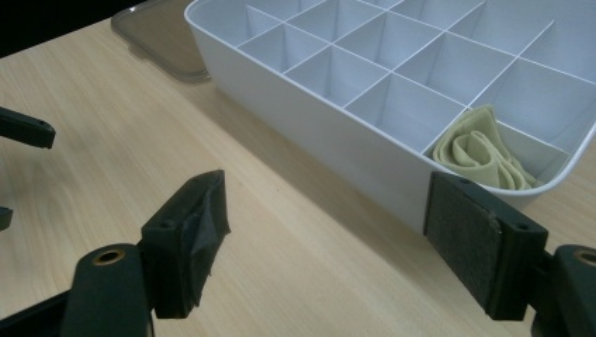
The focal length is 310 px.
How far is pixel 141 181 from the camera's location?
25.7cm

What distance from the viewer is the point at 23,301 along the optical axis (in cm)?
20.1

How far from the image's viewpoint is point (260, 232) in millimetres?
221

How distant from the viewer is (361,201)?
0.755ft

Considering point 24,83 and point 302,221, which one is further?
point 24,83

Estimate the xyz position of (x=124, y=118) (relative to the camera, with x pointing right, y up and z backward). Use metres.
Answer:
(-0.175, 0.050, -0.307)

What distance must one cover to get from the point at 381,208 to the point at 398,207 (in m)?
0.027

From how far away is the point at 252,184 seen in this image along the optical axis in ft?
0.810

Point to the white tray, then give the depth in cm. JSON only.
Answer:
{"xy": [316, 132], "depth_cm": 21.4}

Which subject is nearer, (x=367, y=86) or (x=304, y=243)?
(x=304, y=243)

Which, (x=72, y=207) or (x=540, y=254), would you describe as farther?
(x=72, y=207)

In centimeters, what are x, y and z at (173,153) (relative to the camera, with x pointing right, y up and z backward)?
(-11.1, 1.3, -27.3)

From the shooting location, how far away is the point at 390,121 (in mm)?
262

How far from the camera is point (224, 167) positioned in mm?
260

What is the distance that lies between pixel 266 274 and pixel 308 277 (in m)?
0.028

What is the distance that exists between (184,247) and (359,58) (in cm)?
22.1

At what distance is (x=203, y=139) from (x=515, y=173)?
0.239 m

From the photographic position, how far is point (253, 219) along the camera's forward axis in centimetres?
22.7
